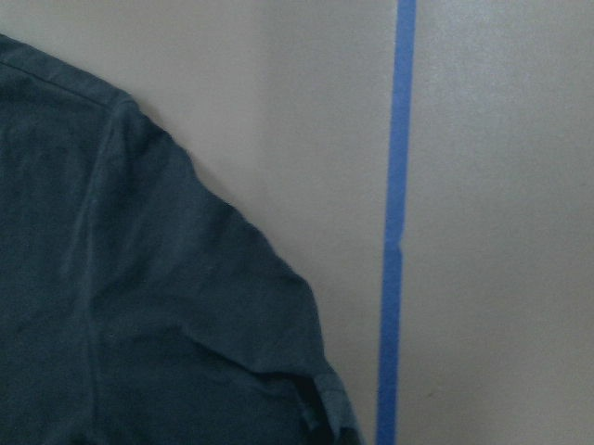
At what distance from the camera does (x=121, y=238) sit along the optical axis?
0.808 feet

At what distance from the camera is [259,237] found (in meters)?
0.236

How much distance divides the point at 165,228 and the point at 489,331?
0.180 meters

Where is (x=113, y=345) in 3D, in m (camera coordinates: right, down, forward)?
(-0.102, 0.069, 0.237)

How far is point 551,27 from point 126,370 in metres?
0.289

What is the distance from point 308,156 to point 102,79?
143 millimetres

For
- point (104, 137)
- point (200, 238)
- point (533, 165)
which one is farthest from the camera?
point (104, 137)

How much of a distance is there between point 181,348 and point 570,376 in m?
0.194

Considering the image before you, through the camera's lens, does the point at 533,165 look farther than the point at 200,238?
No

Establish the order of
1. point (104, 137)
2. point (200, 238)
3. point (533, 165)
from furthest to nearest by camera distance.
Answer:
point (104, 137), point (200, 238), point (533, 165)

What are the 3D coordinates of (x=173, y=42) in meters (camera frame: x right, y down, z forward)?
(-0.076, -0.110, 0.262)

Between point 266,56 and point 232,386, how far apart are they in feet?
0.607

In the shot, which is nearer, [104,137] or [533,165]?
[533,165]

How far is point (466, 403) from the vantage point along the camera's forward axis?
20.8cm

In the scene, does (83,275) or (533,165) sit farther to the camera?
(83,275)

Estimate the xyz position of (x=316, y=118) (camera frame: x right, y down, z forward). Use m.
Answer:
(0.010, -0.057, 0.239)

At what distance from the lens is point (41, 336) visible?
0.244 meters

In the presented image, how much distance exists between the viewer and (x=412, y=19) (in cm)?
23.4

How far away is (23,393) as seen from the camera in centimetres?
23.8

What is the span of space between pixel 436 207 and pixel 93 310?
0.643ft

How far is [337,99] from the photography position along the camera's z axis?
238 millimetres

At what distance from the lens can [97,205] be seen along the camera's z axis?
0.256 m

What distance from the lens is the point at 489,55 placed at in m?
0.223
